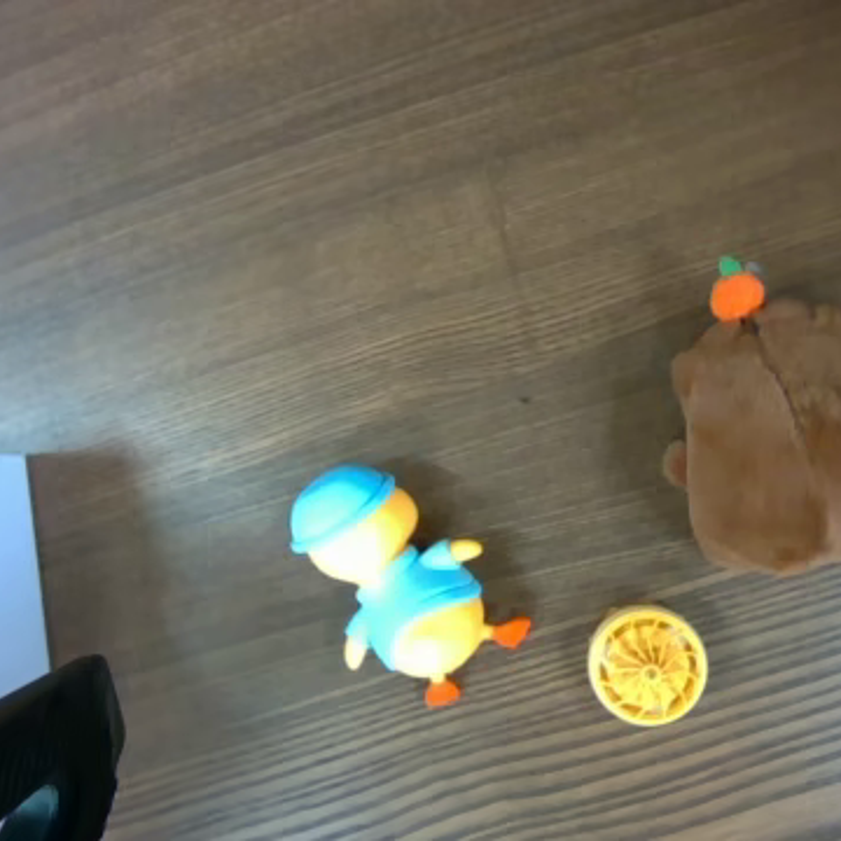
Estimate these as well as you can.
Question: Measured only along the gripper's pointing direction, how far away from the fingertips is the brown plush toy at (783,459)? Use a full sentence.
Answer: In the gripper's forward direction, the gap from the tips to the brown plush toy at (783,459) measures 17cm.

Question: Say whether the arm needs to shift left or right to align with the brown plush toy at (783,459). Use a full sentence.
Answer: With respect to the fingers, the brown plush toy at (783,459) is located on the right.

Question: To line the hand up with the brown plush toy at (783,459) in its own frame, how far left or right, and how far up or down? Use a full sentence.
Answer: Aligning the claw with the brown plush toy at (783,459) in gripper coordinates takes 10cm to the right and 6cm down.

